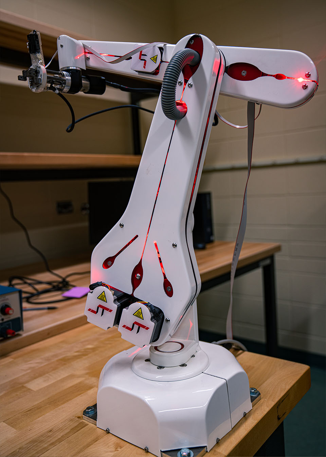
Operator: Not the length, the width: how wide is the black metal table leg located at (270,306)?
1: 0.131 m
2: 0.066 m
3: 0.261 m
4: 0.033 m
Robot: 4
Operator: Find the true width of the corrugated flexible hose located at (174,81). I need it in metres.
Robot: 0.016 m.
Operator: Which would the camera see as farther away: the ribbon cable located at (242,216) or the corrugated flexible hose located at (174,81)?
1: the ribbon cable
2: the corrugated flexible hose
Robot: 1
